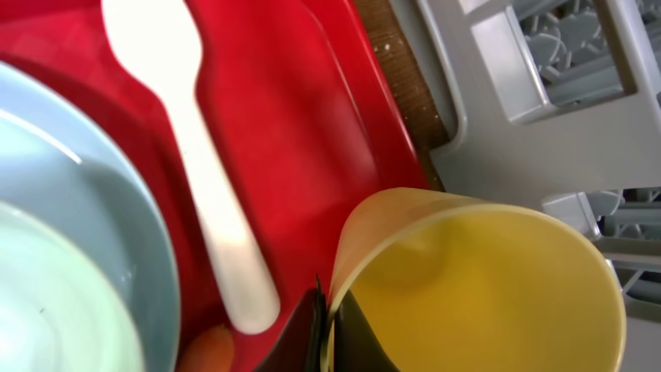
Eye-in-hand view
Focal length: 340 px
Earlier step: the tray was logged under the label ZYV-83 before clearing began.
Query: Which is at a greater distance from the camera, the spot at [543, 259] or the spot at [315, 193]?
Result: Looks like the spot at [315, 193].
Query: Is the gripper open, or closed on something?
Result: Closed on something
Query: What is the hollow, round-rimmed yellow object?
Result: A yellow cup
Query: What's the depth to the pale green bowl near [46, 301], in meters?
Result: 0.118 m from the camera.
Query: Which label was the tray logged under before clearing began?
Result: The tray was logged under the label ZYV-83.
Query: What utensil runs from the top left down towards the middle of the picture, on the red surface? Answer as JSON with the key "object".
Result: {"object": "spoon"}
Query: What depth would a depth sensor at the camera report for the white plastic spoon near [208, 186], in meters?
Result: Maybe 0.134 m.
